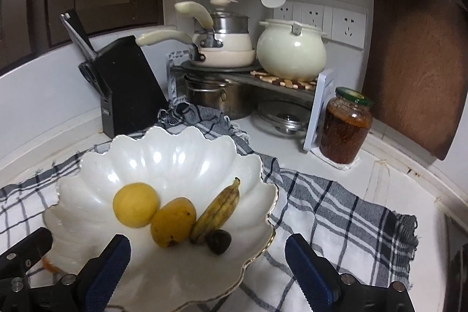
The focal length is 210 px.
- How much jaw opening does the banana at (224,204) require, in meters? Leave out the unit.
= 0.028
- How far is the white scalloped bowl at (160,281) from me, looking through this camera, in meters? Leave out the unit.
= 0.202
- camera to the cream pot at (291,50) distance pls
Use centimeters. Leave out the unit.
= 32.7
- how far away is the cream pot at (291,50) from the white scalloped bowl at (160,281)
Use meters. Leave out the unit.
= 0.441
